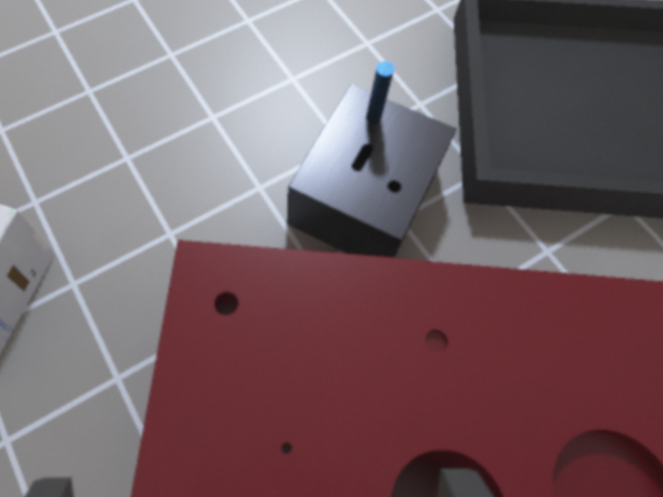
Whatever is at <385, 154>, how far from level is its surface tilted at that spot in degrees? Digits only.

0

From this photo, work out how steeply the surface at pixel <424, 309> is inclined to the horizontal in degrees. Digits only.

0

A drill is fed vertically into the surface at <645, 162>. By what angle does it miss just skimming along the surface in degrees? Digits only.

90

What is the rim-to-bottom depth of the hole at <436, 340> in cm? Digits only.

0.3

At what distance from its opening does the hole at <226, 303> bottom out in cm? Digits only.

1.1

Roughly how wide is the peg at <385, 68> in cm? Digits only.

0.8

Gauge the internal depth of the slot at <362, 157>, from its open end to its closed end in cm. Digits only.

1.2

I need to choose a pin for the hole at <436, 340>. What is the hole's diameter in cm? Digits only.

0.9

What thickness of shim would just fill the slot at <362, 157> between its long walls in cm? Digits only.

0.6

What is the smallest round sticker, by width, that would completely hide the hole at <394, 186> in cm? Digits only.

0.7

